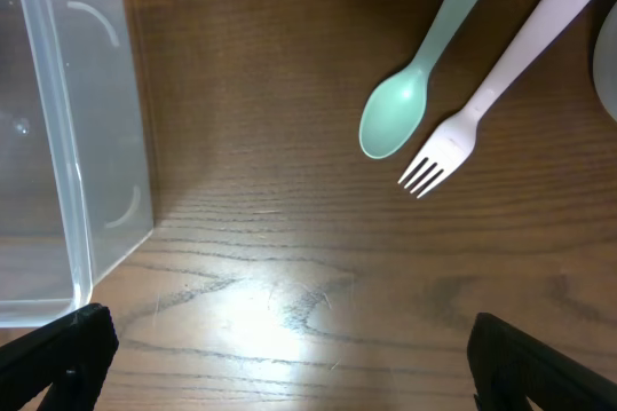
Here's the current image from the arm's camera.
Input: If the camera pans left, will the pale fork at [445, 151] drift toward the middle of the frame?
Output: no
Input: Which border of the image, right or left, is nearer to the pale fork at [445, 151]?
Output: right
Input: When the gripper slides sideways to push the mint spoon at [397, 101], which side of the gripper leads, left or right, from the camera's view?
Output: right
